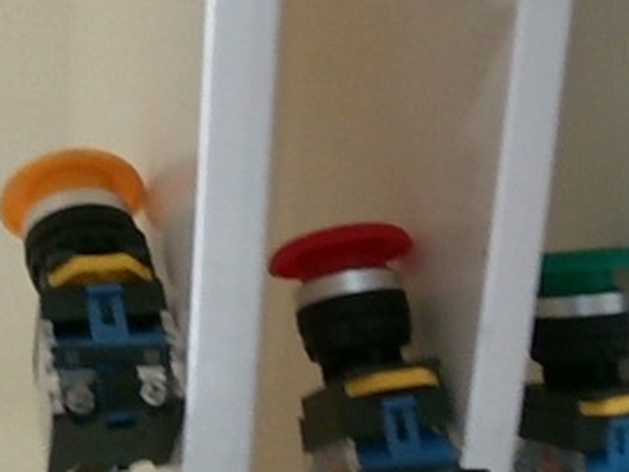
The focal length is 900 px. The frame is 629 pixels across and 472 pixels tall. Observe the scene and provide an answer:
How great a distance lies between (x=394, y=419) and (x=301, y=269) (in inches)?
1.73

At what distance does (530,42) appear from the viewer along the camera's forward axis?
7.23 inches

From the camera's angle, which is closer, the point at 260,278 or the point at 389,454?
the point at 260,278

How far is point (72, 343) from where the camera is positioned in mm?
200

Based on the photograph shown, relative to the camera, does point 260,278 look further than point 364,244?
No

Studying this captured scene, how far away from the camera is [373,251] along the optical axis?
0.748 feet

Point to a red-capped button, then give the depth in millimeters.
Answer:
(343, 257), 227 millimeters

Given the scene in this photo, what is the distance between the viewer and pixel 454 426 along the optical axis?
212mm

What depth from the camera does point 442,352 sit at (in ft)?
0.71

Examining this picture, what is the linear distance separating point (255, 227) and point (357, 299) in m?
0.06

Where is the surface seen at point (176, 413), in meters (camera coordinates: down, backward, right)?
(0.038, -0.195, -0.029)

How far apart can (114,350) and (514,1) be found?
0.12m

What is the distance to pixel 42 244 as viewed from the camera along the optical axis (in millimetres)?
230

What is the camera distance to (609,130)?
0.838ft

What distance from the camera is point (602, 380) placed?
0.792ft

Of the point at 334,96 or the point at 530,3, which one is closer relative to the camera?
the point at 530,3

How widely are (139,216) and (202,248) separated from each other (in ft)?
0.34

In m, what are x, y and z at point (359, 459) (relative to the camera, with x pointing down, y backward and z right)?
(0.052, -0.209, 0.011)
